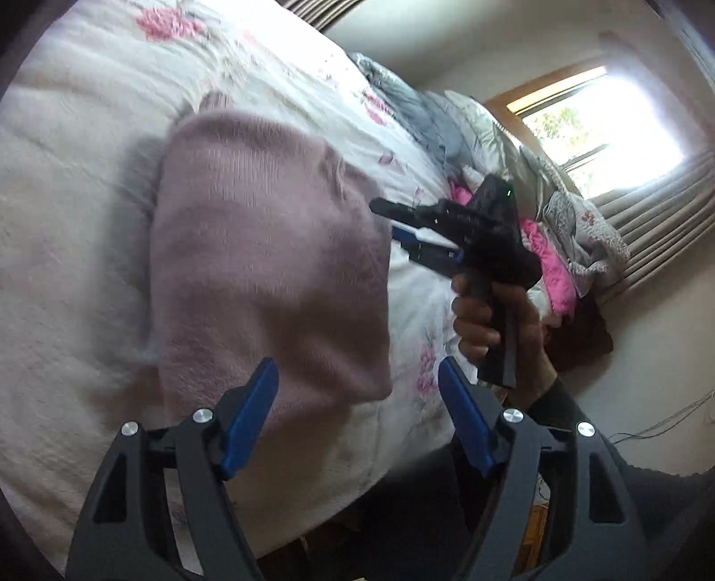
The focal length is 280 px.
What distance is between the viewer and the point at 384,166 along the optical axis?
1.702 ft

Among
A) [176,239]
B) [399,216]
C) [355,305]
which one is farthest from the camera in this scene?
[399,216]

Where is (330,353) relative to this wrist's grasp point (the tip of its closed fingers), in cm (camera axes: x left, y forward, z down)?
(2.0, 6.2, 0.7)

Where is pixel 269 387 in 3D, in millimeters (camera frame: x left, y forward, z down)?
(36, 103, 37)

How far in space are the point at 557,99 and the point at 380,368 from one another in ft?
7.183

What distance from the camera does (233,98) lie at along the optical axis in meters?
0.233

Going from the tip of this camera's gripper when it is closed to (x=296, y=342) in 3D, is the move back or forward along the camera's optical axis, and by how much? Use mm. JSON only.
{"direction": "forward", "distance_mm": 35}

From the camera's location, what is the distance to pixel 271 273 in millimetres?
151

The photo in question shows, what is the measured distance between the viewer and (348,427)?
23.3 centimetres

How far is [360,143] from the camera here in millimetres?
471

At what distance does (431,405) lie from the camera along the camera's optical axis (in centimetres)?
37.6

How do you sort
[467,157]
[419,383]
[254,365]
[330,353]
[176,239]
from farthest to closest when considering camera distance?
[467,157] > [419,383] > [330,353] > [254,365] > [176,239]

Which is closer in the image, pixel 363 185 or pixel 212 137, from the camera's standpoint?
pixel 212 137

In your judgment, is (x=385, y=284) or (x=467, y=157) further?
(x=467, y=157)

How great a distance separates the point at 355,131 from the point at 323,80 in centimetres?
17.7

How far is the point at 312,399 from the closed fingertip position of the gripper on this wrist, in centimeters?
6.4

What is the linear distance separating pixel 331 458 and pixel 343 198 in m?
0.235

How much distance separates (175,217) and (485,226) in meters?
0.213

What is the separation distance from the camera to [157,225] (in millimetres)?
119

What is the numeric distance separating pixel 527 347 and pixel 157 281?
0.902 ft

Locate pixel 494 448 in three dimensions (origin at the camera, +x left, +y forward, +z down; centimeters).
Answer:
(-3.9, 6.4, 4.5)

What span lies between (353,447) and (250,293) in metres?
0.182

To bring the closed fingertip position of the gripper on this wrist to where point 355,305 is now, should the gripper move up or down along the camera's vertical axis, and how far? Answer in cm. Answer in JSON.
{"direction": "up", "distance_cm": 2.5}

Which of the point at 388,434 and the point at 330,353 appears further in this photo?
the point at 388,434

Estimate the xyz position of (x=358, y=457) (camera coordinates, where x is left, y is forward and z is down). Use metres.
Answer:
(0.002, 0.238, 0.161)

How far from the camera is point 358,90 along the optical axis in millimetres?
653

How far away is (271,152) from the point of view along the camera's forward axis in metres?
0.168
